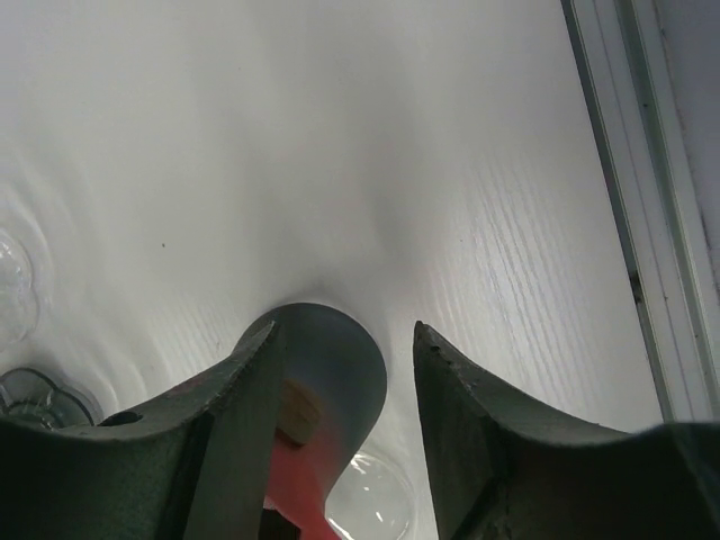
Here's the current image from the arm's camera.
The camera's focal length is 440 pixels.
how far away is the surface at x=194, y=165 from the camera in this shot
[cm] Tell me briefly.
Estimated at 24.1 cm.
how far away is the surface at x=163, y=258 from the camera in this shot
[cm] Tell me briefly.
Estimated at 25.7 cm.
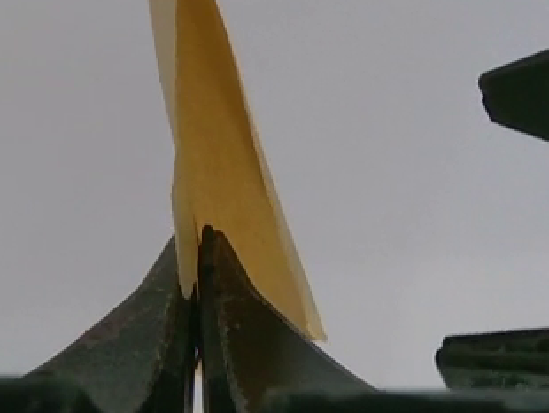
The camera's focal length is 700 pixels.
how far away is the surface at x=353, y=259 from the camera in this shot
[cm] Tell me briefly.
Estimated at 66.3 cm.
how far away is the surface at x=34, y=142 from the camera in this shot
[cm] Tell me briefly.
Estimated at 63.2 cm.
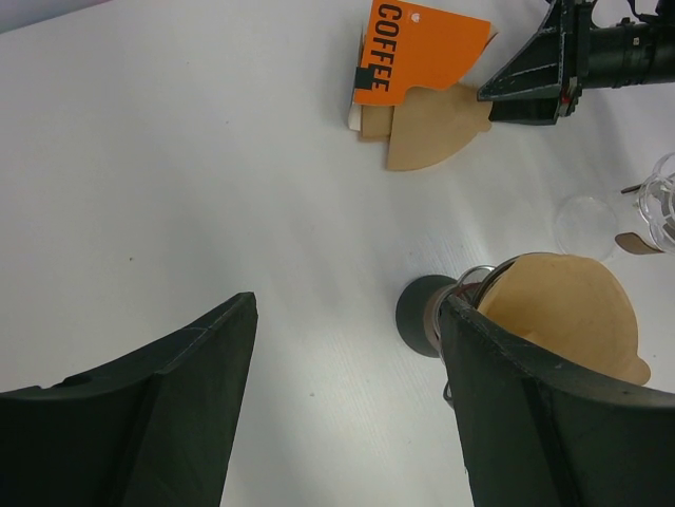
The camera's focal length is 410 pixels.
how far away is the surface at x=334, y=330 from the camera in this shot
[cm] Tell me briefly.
Estimated at 44.8 cm.
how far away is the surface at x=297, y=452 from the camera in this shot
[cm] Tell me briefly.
Estimated at 43.2 cm.
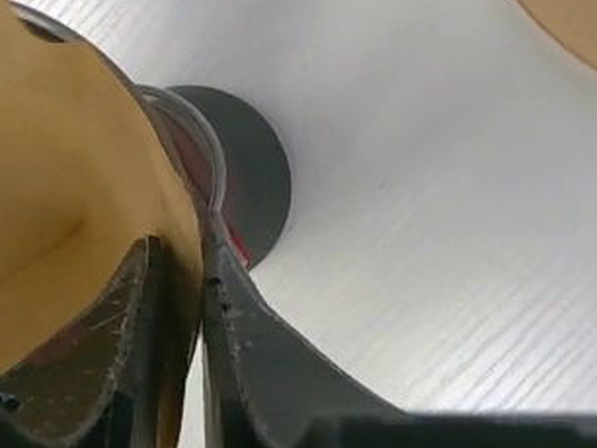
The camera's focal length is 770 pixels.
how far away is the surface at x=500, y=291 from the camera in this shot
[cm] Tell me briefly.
Estimated at 33.4 cm.
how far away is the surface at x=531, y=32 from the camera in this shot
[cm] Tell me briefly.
Estimated at 32.1 cm.
